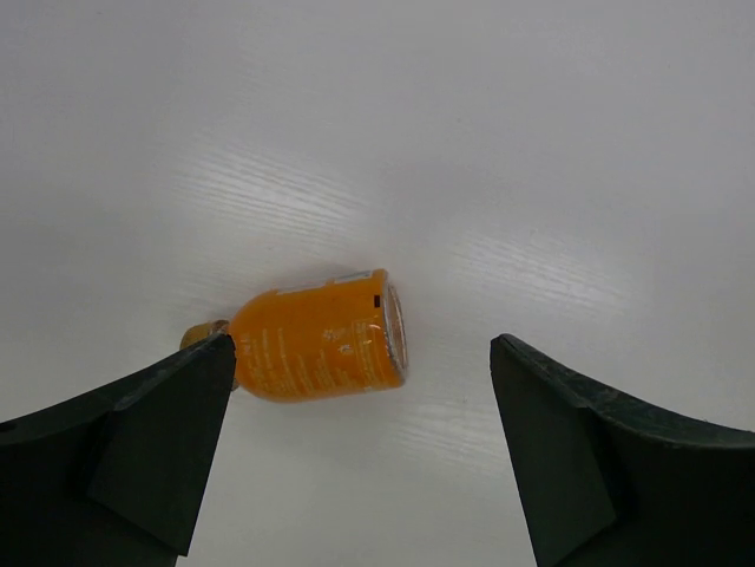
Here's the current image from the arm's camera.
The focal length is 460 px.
<question>Relative to where the hand is now, is the orange bottle at (323, 339) left or right? Use a full sentence.</question>
<answer>To line up with the orange bottle at (323, 339), the gripper must shift left.</answer>
<question>How far must the end effector move forward until its tips are level with the orange bottle at (323, 339)? Round it. Use a full sentence.</question>
<answer>Depth-wise, along the approach, the orange bottle at (323, 339) lies in front of the fingers by 2 inches.</answer>
